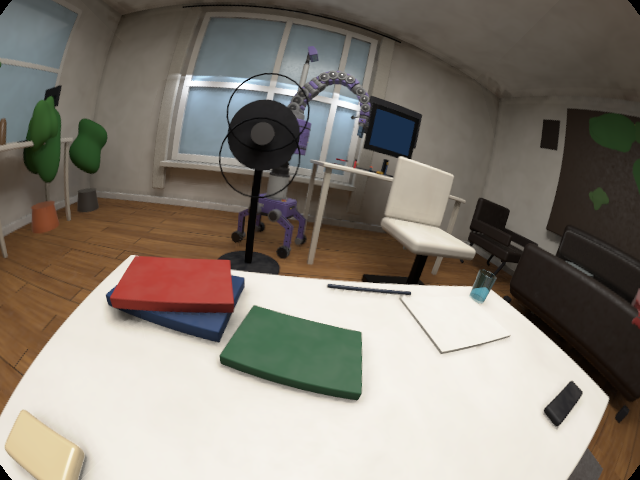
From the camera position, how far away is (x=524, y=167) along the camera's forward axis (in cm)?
236.7

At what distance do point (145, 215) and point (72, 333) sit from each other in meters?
2.264

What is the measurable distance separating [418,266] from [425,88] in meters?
2.593

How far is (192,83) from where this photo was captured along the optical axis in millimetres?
1965

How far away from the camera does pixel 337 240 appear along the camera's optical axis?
2414 mm

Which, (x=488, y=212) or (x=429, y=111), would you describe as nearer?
(x=488, y=212)

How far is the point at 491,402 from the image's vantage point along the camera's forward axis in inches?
11.07

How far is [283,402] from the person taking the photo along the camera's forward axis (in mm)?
274

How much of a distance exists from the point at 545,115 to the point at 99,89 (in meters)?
6.120

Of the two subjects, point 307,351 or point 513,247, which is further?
point 513,247

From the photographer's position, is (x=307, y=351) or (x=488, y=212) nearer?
(x=307, y=351)

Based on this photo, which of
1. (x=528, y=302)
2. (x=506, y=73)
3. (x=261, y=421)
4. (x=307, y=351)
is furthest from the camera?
(x=506, y=73)

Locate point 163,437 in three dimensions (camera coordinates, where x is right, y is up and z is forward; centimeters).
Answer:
(-18.8, -23.8, 16.6)

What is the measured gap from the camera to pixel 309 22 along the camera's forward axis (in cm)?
191.3

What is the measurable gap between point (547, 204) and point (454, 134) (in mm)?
1657

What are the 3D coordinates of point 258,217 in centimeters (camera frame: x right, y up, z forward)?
(-56.1, 20.5, 209.1)

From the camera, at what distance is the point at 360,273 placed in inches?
70.21

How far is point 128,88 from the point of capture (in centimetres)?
182.4

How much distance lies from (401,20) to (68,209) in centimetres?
409.7

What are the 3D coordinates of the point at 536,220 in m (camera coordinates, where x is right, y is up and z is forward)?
(2.881, 0.260, 2.189)

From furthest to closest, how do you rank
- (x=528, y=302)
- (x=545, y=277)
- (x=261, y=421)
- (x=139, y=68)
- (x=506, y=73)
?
1. (x=506, y=73)
2. (x=139, y=68)
3. (x=528, y=302)
4. (x=545, y=277)
5. (x=261, y=421)

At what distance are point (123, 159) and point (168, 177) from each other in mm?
766

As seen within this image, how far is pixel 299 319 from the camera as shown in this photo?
0.430 meters
